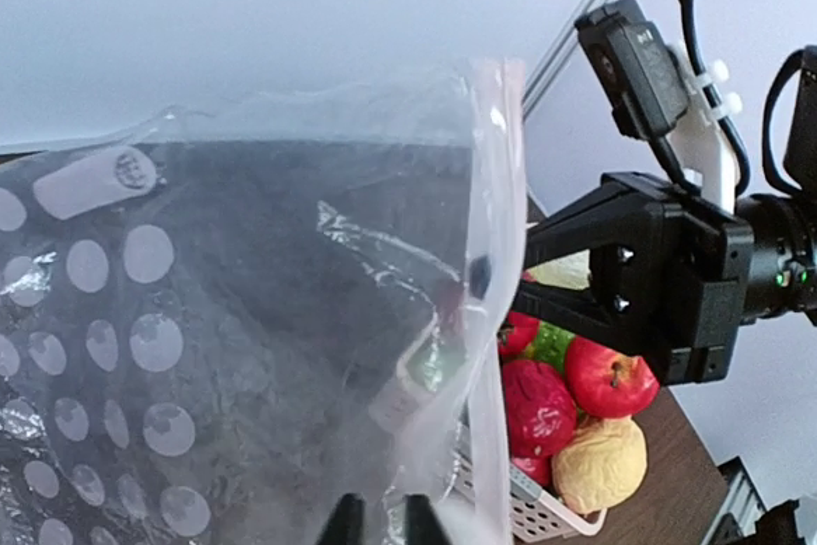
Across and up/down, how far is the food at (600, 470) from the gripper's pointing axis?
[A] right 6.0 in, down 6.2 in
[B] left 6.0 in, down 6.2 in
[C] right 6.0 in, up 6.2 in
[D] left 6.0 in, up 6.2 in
A

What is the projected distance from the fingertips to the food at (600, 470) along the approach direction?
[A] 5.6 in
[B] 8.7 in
A

